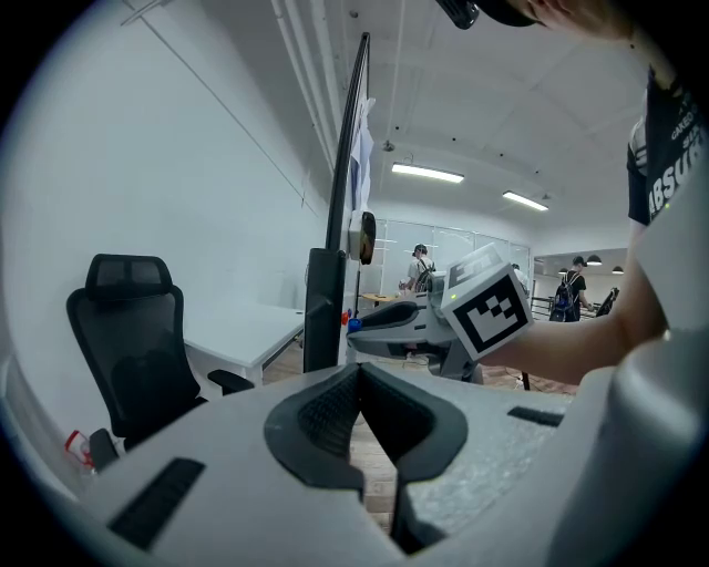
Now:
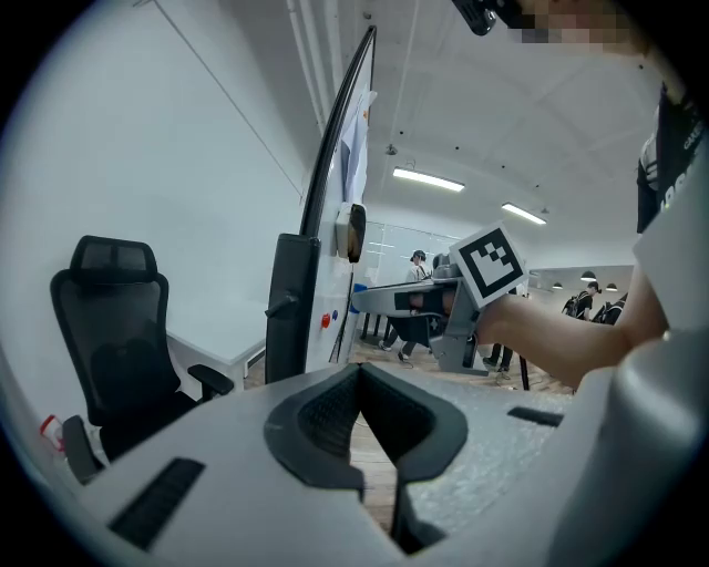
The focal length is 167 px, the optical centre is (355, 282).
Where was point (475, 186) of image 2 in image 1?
[475, 176]
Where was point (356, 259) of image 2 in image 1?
[368, 261]
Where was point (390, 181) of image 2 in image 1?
[389, 176]
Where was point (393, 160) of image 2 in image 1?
[391, 156]
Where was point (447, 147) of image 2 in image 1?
[443, 139]
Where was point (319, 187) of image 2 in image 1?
[338, 205]
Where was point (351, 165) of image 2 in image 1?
[360, 176]
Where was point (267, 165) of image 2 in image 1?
[267, 171]
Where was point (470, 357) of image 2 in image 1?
moved
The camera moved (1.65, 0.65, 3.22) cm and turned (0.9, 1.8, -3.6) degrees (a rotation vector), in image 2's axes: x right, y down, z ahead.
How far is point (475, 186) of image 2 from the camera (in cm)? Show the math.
Same point in image 1: (475, 176)
Lens distortion: too large to triangulate
Estimated depth ≈ 282.2 cm
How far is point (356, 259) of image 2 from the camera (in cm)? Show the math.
Same point in image 1: (368, 261)
Lens distortion: small
Without the rotation = (368, 261) rotated by (-0.9, -1.8, 3.6) degrees = (364, 264)
Shift in x = 364 − 356 = 8 px, too small to triangulate
Estimated depth ≈ 31.4 cm
